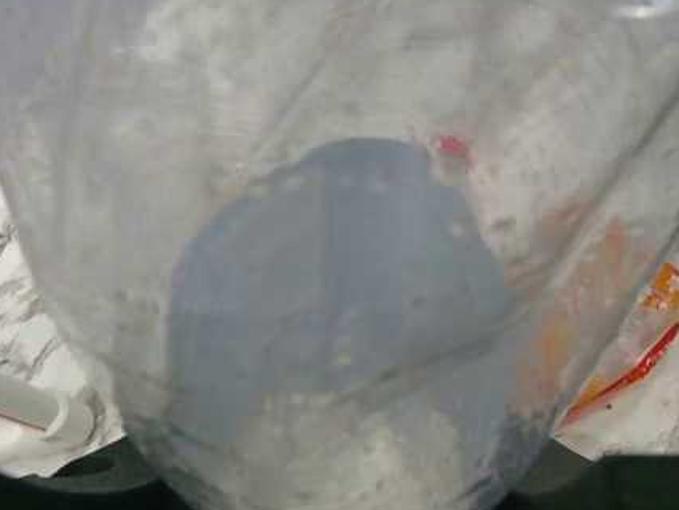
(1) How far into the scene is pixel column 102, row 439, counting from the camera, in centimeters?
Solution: Looks like 45.6 centimeters.
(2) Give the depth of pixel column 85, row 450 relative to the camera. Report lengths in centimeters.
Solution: Approximately 45.2 centimeters.
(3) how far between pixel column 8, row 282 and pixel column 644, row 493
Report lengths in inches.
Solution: Looks like 22.6 inches.
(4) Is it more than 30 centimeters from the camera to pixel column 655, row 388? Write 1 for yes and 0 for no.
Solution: 1
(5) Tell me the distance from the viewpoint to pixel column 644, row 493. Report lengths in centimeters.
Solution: Maybe 3.2 centimeters.
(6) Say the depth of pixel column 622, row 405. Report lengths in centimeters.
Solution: It's about 41.8 centimeters away.
